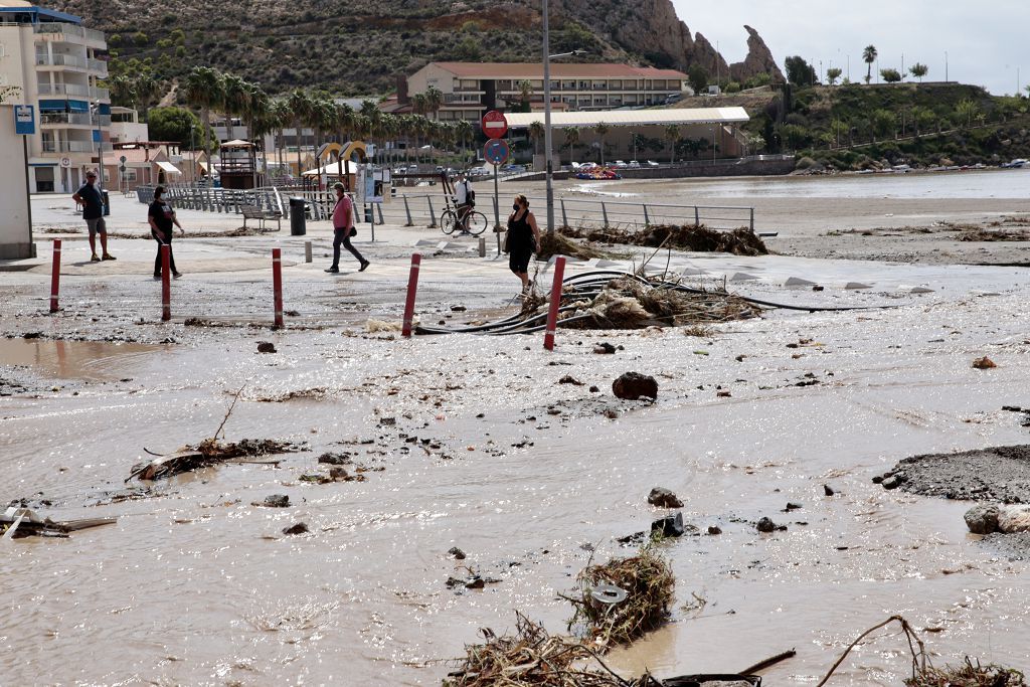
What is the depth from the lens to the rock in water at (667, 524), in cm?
605.5
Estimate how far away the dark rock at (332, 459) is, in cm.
773.8
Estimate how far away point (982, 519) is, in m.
5.863
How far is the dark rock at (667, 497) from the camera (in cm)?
662.5
